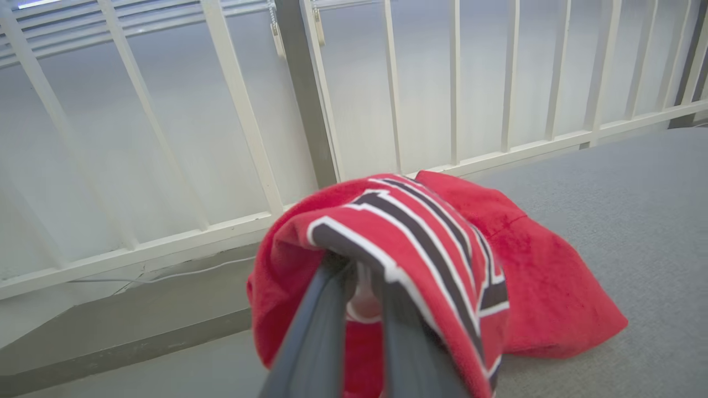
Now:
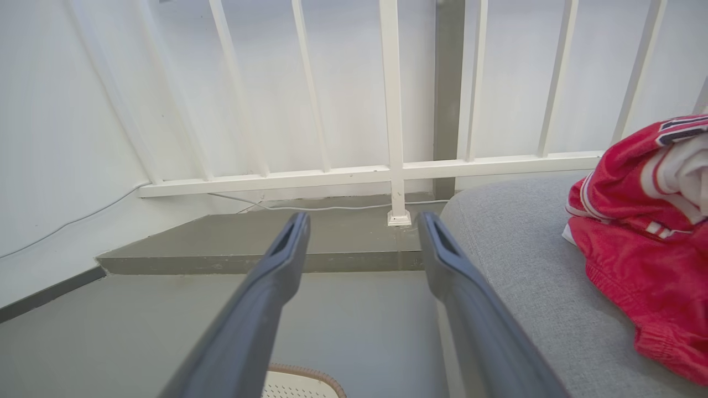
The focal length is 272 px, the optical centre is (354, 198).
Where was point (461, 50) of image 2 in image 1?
[316, 97]
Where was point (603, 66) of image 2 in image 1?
[430, 99]
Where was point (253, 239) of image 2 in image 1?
[132, 322]
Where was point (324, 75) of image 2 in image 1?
[190, 131]
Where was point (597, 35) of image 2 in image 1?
[419, 76]
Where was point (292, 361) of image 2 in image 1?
out of view
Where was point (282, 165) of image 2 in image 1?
[161, 229]
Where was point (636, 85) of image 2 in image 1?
[452, 113]
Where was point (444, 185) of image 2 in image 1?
hidden
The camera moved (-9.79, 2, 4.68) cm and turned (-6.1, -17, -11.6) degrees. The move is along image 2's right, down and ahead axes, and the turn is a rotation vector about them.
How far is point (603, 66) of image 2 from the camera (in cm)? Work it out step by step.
In image 1: (430, 99)
Lens distortion: too large to triangulate
Estimated depth ≈ 70.5 cm
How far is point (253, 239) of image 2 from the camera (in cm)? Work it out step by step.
In image 1: (132, 322)
Lens distortion: too large to triangulate
Estimated depth ≈ 86.5 cm
